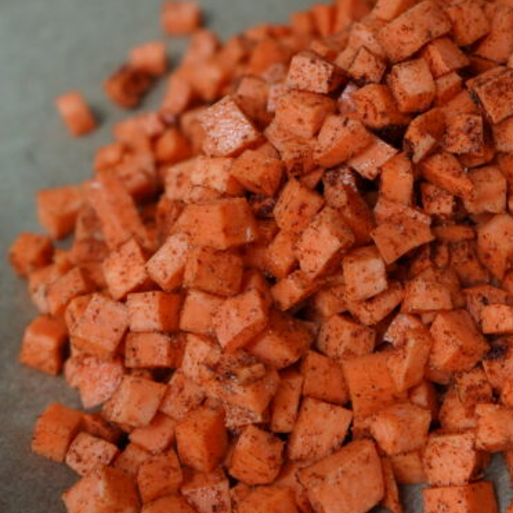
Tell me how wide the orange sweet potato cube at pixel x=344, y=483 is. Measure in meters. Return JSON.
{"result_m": 0.014}
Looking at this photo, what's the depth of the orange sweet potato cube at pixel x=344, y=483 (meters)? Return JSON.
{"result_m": 0.286}
